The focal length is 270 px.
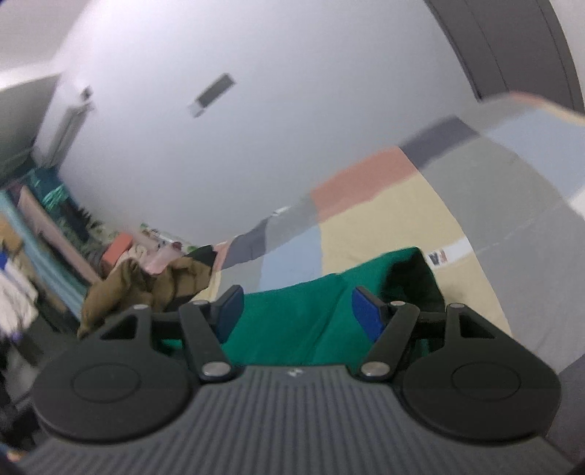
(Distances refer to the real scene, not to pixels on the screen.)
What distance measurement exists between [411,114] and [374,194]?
1.307 meters

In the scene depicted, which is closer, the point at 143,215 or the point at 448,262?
the point at 448,262

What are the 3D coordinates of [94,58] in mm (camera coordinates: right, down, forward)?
(-1342, -1130, 1152)

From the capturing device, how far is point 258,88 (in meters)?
1.369

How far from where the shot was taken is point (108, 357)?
5.0cm

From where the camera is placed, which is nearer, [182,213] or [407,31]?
[407,31]

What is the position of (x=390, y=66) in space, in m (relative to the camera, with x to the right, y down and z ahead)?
(0.586, -0.962, 1.332)

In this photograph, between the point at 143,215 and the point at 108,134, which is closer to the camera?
the point at 108,134

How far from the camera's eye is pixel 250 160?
1594mm

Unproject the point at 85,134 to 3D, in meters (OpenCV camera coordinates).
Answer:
(-1.518, -0.670, 1.438)

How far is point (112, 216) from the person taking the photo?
1791mm

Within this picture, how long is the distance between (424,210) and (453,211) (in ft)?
0.166

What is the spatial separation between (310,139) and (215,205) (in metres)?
0.759

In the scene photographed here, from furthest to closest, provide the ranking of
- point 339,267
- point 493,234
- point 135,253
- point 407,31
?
point 135,253
point 407,31
point 339,267
point 493,234

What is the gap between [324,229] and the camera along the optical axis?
536 mm

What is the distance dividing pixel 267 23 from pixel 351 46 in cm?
50.0

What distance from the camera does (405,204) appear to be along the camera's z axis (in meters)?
0.424

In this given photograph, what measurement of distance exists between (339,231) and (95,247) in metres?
1.846

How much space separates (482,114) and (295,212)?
1.750 feet

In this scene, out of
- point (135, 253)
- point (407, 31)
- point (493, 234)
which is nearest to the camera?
point (493, 234)

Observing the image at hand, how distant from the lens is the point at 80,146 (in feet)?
4.867

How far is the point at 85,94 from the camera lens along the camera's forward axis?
4.202 ft

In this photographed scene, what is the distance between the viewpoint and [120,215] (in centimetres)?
178.1
